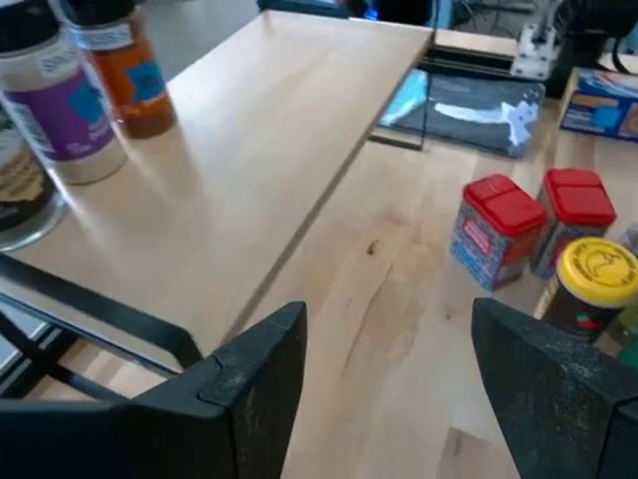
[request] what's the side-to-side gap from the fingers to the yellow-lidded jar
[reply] Roughly 14.6 centimeters to the right.
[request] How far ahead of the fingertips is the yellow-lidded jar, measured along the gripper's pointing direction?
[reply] Something like 14.6 centimeters.
